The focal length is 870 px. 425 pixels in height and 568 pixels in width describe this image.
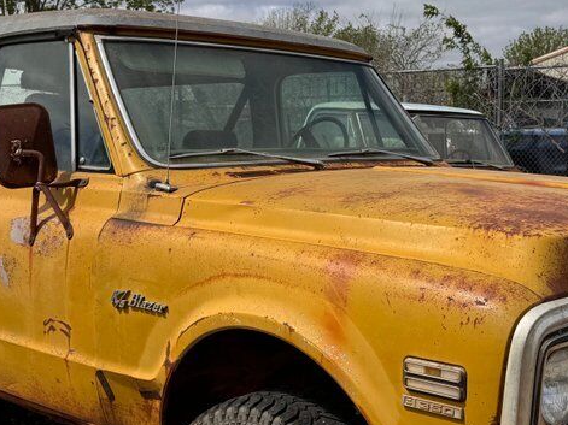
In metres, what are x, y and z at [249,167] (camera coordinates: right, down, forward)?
(-0.12, -0.16, 3.10)

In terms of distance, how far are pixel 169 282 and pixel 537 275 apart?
1124mm

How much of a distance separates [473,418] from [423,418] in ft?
0.43

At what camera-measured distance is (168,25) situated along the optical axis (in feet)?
10.9

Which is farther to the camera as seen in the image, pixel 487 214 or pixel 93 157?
pixel 93 157

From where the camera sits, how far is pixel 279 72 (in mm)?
3603

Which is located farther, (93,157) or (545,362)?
(93,157)

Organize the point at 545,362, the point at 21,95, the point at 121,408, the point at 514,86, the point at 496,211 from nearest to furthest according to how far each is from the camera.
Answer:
the point at 545,362 < the point at 496,211 < the point at 121,408 < the point at 21,95 < the point at 514,86

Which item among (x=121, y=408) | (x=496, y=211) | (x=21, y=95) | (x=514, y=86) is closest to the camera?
(x=496, y=211)

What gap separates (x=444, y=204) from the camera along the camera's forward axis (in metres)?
2.42

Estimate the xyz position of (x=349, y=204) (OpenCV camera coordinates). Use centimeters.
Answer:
(19, -2, 250)

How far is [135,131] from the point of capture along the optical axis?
9.93ft

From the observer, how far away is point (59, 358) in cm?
303

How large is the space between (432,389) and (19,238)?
176cm

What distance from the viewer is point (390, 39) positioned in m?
22.3

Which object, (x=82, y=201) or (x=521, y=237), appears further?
(x=82, y=201)

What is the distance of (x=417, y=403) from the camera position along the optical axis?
2.04 metres

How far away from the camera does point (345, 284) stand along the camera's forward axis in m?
2.18

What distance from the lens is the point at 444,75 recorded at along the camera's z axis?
13582 millimetres

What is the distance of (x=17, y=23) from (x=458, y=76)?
36.2 feet

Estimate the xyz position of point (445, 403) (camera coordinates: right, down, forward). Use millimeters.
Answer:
(372, 441, 1986)

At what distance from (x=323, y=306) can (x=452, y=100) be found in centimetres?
1244

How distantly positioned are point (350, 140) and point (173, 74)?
31.8 inches
